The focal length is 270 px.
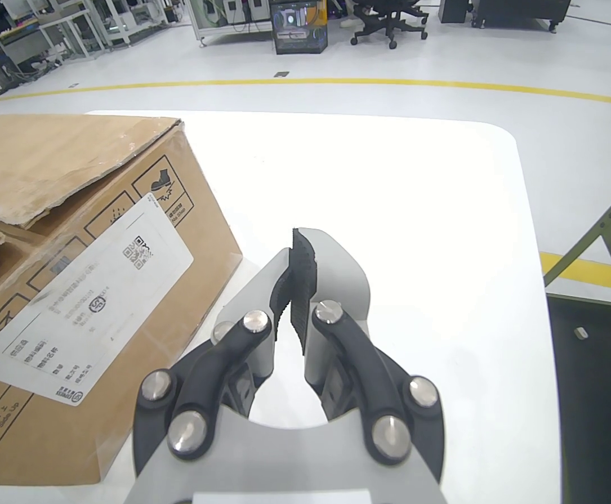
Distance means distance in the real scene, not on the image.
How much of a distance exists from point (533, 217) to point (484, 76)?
4.530ft

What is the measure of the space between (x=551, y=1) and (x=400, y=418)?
380.3 centimetres

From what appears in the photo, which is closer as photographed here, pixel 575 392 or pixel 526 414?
pixel 526 414

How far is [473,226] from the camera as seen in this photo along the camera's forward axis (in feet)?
0.983

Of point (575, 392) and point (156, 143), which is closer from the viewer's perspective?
point (156, 143)

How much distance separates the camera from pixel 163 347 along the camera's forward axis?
0.220 meters

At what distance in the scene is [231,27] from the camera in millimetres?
2820

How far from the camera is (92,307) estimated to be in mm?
157

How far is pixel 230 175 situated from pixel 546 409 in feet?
1.437

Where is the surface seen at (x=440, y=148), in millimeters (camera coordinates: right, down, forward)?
(194, -150, 390)

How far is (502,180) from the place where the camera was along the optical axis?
0.337 meters

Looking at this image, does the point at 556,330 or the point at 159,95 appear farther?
the point at 159,95

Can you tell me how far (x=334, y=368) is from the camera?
0.082 meters

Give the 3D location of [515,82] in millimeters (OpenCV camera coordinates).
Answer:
(1431, -1154, 1756)

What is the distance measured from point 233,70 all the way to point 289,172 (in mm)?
2660

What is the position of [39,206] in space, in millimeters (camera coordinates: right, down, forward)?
(-138, -24, 129)

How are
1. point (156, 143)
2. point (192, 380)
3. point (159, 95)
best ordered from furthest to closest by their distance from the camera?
point (159, 95), point (156, 143), point (192, 380)

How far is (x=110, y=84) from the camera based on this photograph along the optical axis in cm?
271.2

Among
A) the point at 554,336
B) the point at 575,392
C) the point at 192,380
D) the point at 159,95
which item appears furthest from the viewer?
the point at 159,95

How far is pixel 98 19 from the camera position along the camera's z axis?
10.678ft

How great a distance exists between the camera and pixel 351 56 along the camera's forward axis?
2.291 metres

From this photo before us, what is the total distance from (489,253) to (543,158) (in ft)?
4.786

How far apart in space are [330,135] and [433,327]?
339 mm
